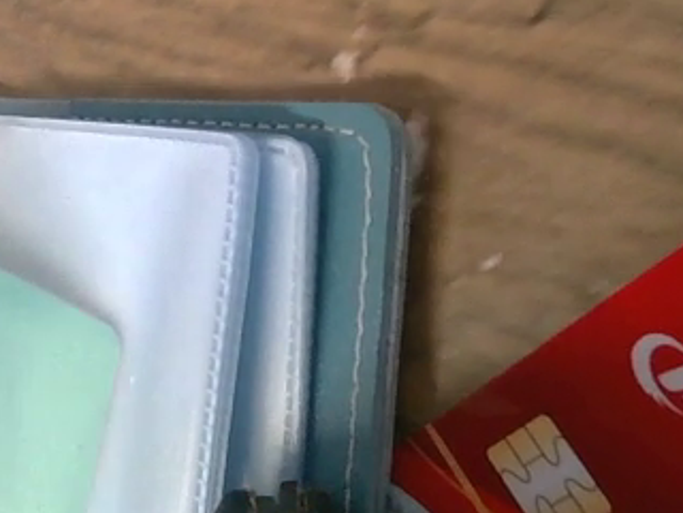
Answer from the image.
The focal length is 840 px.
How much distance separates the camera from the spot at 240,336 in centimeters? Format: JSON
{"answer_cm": 9.3}
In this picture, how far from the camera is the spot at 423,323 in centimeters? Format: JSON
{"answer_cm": 9.3}
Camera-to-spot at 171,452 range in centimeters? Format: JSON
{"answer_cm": 9.7}
